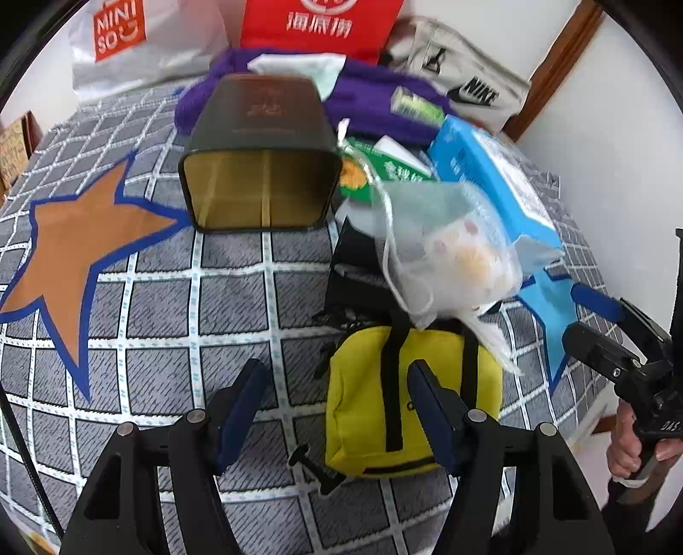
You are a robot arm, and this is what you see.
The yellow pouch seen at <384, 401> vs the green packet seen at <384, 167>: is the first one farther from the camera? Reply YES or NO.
NO
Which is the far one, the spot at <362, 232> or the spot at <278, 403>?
The spot at <362, 232>
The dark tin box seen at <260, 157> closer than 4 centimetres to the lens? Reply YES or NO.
NO
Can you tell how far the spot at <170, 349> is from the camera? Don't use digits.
Eleven centimetres
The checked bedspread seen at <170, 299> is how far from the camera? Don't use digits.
Twelve centimetres
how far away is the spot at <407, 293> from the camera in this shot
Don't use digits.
Thirteen centimetres
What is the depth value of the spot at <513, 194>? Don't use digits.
Seventeen centimetres
